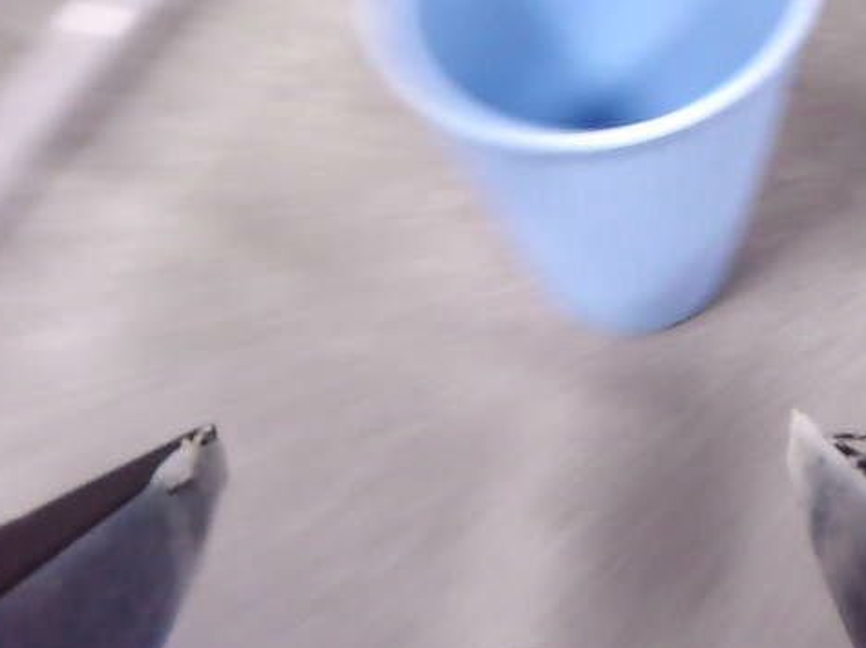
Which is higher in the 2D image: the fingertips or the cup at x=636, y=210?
In the 2D image, the cup at x=636, y=210 appears higher than the fingertips.

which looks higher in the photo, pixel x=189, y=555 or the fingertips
In the photo, the fingertips appear higher than pixel x=189, y=555.

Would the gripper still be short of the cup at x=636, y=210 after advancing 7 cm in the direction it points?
no

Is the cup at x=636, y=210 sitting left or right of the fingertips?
Right, judging by the image.

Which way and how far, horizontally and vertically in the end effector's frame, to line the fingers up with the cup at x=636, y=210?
You'd move 2.5 cm to the right and 2.7 cm up.

